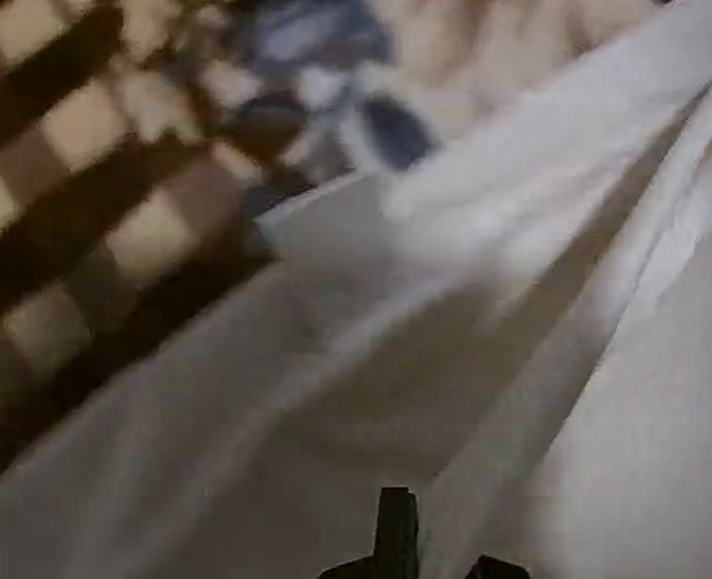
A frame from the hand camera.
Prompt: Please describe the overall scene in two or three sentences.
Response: A large piece of pale, creased fabric fills most of the view, with folds running diagonally across it. At the upper left there is a brown and cream checked pattern, beside a blurred area of blue, white and brown shapes. Dark parts of what appears to be a gripper are visible at the bottom edge.

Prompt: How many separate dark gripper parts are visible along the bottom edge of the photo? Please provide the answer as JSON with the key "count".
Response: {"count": 2}

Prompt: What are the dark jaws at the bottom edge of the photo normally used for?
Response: Gripping and picking up objects

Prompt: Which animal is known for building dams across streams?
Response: The beaver

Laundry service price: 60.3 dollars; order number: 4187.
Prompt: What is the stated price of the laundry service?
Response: 60.3 dollars

Prompt: What's the additional depth of the spot at column 615, row 33 compared with the spot at column 220, row 9?
Response: 0.034 m

